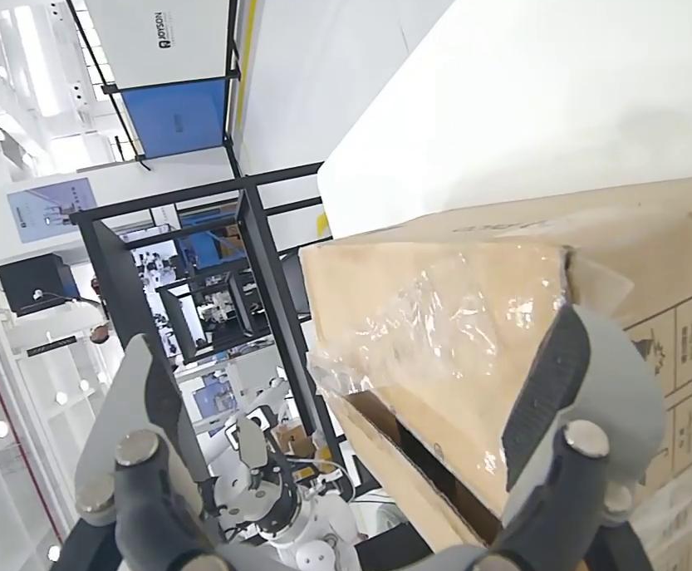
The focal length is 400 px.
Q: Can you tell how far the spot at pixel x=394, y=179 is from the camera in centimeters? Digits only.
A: 51
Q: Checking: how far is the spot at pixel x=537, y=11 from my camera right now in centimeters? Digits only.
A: 27
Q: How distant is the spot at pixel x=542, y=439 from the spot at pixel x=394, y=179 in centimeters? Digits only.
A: 46
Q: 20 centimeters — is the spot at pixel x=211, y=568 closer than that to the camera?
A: Yes
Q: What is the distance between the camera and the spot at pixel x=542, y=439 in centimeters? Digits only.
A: 8
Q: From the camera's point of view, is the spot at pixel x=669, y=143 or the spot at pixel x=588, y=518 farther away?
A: spot at pixel x=669, y=143
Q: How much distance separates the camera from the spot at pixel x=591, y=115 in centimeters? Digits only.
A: 26
